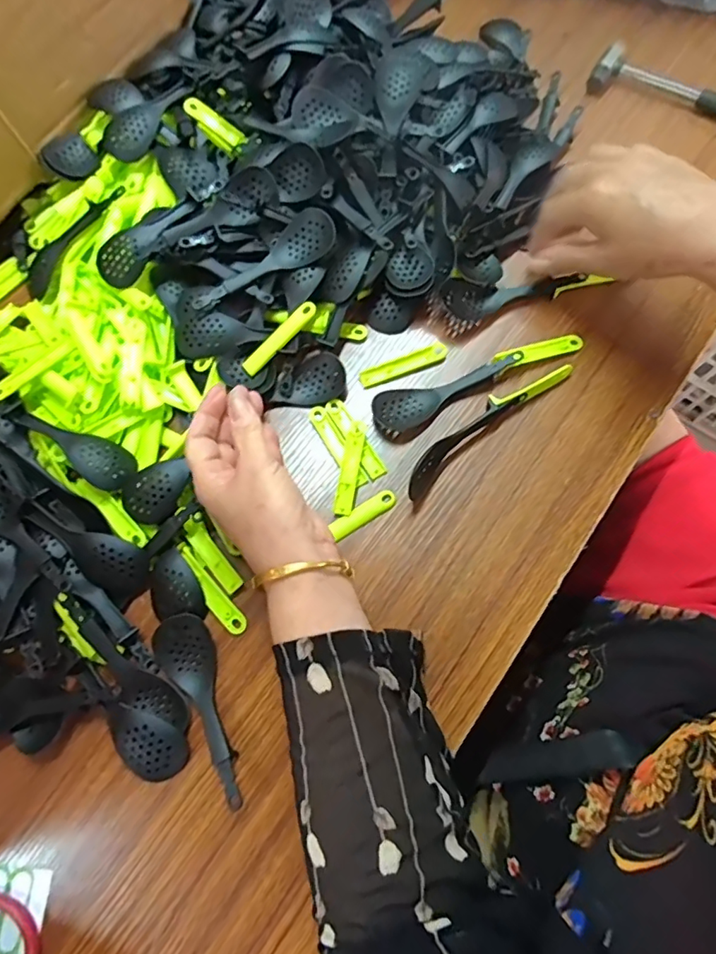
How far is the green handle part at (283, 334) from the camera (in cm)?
42.6
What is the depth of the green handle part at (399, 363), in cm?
44.2
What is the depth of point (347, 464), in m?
0.410
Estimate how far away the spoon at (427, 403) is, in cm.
43.2
